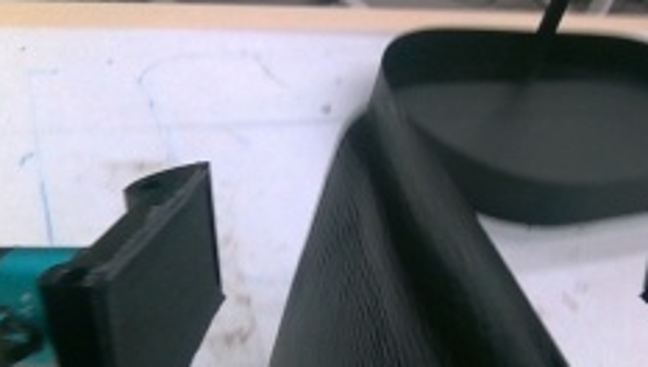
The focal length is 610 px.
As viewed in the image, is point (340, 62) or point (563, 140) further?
point (340, 62)

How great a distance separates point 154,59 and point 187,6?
7.5 centimetres

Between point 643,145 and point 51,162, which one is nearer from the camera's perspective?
point 51,162

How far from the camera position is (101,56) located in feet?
1.12

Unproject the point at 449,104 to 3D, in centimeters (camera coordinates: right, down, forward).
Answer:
(7.8, -4.9, 36.7)

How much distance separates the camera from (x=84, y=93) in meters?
0.31

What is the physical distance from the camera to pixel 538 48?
40.5cm

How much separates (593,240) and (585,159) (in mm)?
74

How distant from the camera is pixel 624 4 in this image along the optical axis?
233.2 cm

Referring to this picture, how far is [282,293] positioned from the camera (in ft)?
0.77

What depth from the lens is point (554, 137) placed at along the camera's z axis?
0.36m

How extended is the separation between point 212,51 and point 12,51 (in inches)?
4.05

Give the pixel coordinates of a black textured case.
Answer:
(418, 332)

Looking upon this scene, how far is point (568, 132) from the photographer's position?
372 mm

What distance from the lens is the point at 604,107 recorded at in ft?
1.34

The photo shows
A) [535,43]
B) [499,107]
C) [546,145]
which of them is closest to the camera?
[546,145]

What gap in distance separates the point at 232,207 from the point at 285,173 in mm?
35

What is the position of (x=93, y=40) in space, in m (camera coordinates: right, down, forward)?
(-0.128, -0.080, 0.352)
